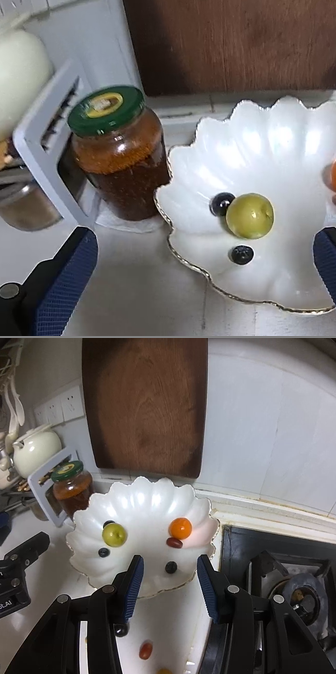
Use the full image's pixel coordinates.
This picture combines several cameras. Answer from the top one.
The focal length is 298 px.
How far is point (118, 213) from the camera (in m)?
0.341
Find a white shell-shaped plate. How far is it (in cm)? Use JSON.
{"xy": [281, 130], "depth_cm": 38.9}
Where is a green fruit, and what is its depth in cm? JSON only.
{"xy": [250, 215], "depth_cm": 27.8}
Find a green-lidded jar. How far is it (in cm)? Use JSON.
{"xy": [117, 154], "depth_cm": 27.9}
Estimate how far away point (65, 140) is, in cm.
30.2
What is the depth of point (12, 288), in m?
0.067
